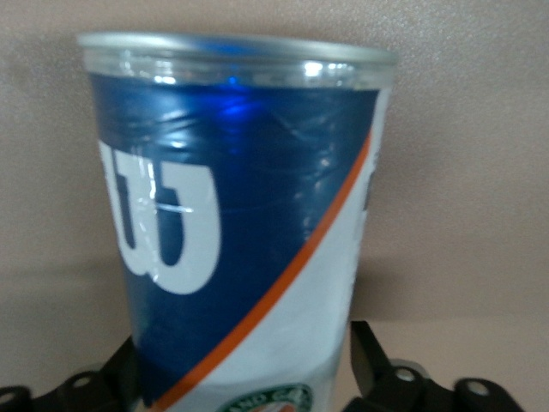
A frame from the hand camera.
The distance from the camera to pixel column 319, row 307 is 10.1 cm.
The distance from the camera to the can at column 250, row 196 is 8.2 cm.
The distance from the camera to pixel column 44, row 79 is 11.9 cm.
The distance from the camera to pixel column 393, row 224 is 13.7 cm.
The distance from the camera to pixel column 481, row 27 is 10.6 cm.
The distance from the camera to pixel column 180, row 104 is 7.7 cm.
